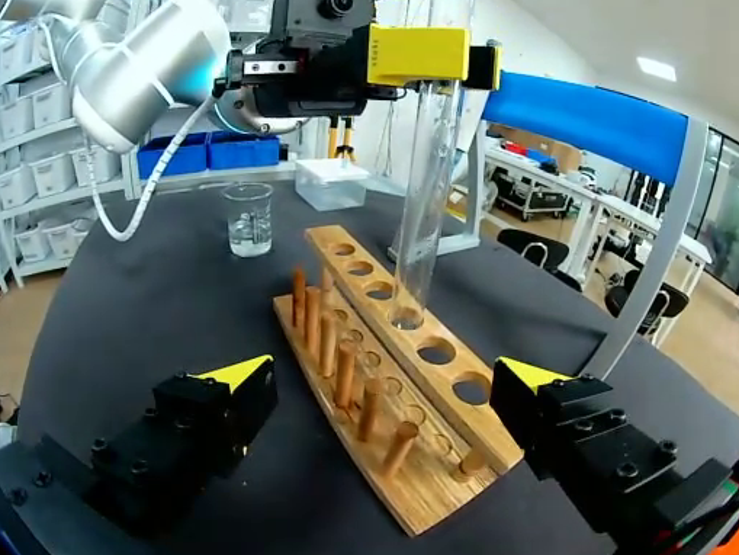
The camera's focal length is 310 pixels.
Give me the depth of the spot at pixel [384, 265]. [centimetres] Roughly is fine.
40 centimetres
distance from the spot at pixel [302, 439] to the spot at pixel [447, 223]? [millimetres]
458 millimetres
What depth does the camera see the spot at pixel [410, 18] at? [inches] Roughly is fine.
76 inches
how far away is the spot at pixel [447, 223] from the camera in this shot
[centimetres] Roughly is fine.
55 centimetres
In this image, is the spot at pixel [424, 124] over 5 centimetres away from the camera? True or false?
true
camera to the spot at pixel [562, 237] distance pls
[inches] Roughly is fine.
108 inches
